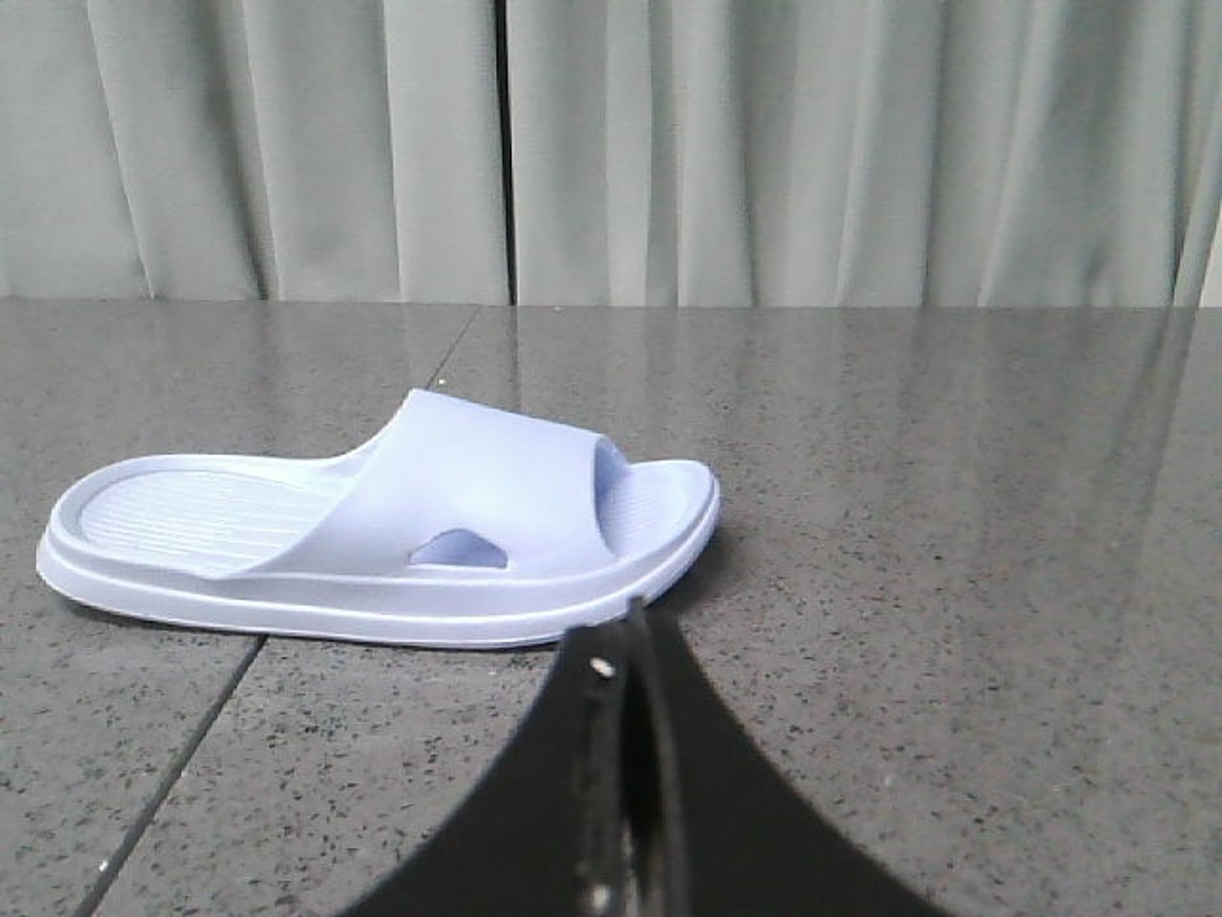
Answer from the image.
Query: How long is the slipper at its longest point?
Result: I'd put the slipper at 230 millimeters.
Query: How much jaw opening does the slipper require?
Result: Close to 73 millimeters.
